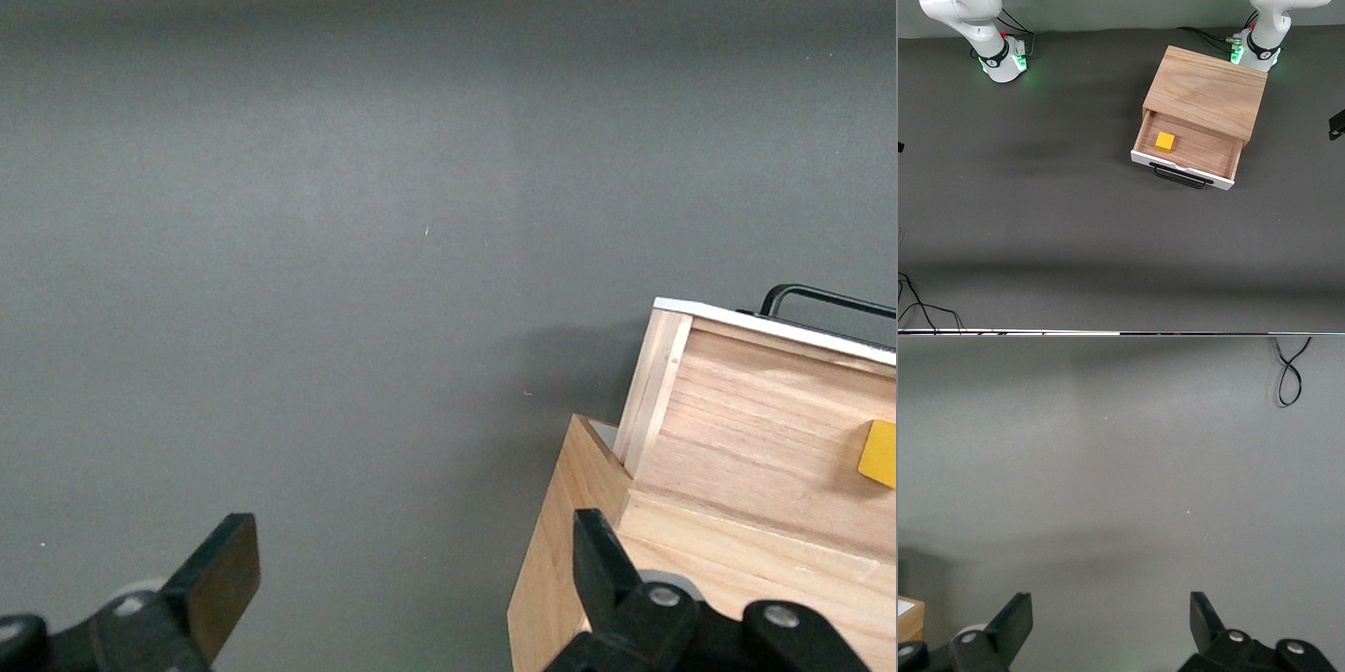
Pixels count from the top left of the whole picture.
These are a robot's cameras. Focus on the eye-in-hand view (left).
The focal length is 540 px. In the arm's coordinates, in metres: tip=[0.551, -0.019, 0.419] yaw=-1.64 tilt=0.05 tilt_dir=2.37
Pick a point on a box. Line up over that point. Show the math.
Box: pixel (557, 561)
Going straight down, the gripper lands at: (455, 349)
Error right in the image ≈ 0.093 m
Error up in the image ≈ -0.185 m
Image right, in the arm's axes = (cos(yaw), sin(yaw)) = (cos(-1.64), sin(-1.64)) = (-0.069, -0.998)
Image up, in the arm's axes = (-sin(yaw), cos(yaw)) = (0.998, -0.069)
Move = error right × image right + error up × image up = 0.093 × (-0.069, -0.998) + (-0.185) × (0.998, -0.069) = (-0.191, -0.080) m
Target = tip + move = (0.551, -0.019) + (-0.191, -0.080) = (0.360, -0.099) m
Distance to move = √((-0.191)² + (-0.080)²) = 0.207 m
Lined up already (within 0.02 m)? 0.207 ≥ 0.02, so no
